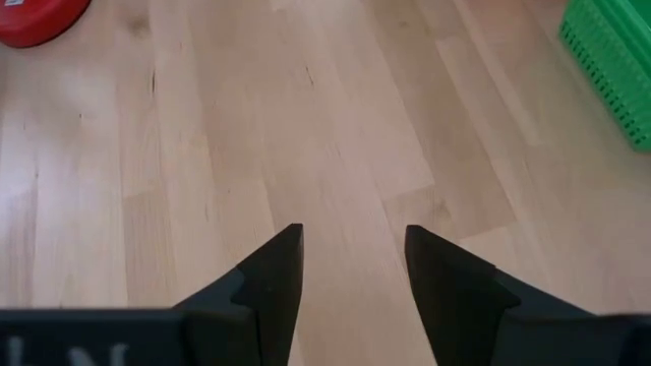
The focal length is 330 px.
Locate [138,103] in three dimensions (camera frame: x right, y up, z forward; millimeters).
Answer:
(-197, 85, 342)

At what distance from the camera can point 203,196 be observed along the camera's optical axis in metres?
0.296

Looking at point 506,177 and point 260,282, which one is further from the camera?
point 506,177

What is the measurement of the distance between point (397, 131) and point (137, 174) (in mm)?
250

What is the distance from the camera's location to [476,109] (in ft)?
0.920

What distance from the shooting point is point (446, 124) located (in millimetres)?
280

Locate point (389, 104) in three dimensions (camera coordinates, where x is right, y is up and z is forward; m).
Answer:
(0.058, 0.072, 0.295)

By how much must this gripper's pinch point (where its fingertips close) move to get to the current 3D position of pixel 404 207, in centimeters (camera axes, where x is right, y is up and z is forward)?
(5.4, -0.2, 15.5)

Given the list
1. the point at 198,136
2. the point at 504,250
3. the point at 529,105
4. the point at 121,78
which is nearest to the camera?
the point at 504,250

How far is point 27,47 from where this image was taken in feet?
1.295

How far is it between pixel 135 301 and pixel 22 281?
121 mm

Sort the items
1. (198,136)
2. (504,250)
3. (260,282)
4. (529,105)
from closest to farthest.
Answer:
(260,282), (504,250), (529,105), (198,136)

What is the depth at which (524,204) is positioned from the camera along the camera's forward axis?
9.85 inches

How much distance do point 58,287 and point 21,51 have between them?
305 mm

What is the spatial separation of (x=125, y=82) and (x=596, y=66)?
447 millimetres

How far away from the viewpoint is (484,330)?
0.200 ft

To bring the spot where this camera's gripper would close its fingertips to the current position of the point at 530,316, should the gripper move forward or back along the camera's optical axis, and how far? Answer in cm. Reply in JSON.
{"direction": "back", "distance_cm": 5.7}

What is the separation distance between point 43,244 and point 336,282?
0.283 m

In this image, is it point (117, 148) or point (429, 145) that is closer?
point (429, 145)

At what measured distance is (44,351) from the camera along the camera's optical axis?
3.4cm

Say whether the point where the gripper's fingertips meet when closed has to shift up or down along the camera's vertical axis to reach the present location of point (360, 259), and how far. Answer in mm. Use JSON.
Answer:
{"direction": "down", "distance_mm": 42}

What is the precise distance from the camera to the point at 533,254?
23.8 centimetres

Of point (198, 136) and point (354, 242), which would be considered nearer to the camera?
point (354, 242)

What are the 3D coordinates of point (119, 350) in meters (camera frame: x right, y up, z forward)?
(-0.022, -0.018, 0.034)

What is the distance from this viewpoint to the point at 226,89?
32.9 cm

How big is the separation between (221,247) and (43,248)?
18.1 centimetres

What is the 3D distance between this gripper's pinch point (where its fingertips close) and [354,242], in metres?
0.156
